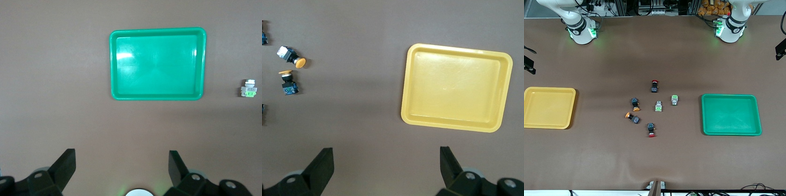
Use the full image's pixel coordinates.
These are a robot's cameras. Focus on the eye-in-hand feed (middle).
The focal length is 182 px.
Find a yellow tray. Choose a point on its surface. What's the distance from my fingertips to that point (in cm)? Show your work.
Where the fingertips would meet: at (386, 150), depth ≈ 16.4 cm
Yellow tray: at (456, 87), depth ≈ 60.7 cm
Forward = object depth - fingertip depth = 60.7 - 16.4 = 44.3 cm
Right of the fingertips ≈ 20.4 cm
Down from the fingertips ≈ -4.9 cm
Straight-line distance = √(forward² + right² + down²) = √(44.3² + 20.4² + (-4.9)²) = 49.0 cm
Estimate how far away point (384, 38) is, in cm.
58.9
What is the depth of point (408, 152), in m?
0.643
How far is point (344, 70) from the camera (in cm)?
60.6
